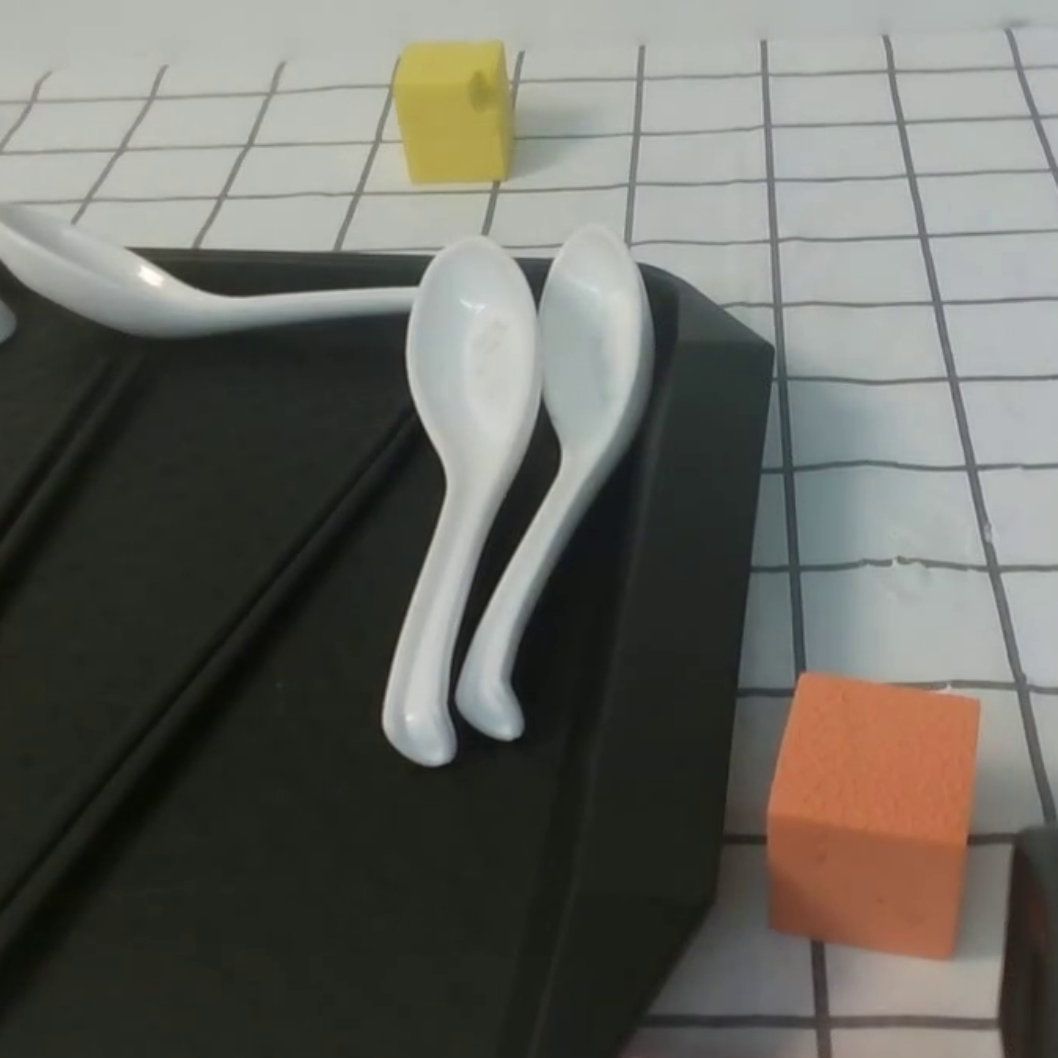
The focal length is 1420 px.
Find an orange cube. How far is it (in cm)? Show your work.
Pixel: (871, 810)
Opposite edges: (853, 945), (885, 684)
Apparent size = √((885 - 853)² + (945 - 684)²) = 263 px
Real size ≈ 5.3 cm
Distance = focal length × real size / apparent size = 1420 × 5.3 / 263 = 28.6 cm
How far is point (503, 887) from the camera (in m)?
0.30
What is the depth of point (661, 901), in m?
0.27
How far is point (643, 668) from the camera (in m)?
0.31
